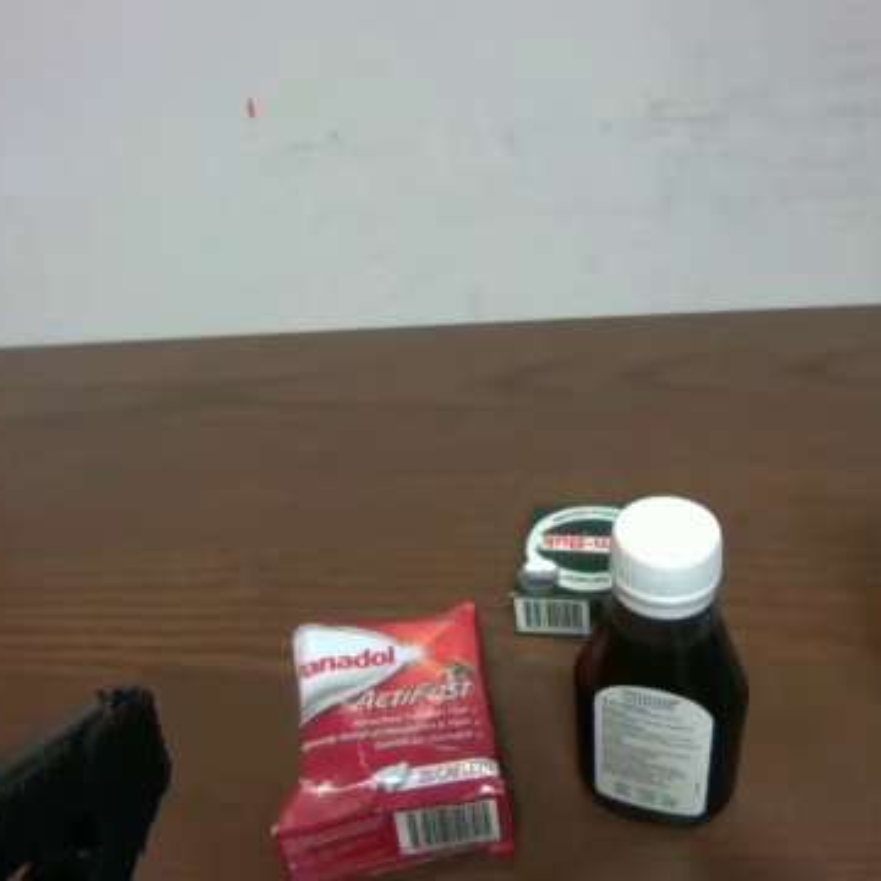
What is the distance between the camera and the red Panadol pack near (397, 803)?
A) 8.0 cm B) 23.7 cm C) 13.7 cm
B)

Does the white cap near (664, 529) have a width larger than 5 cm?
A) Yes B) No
B)

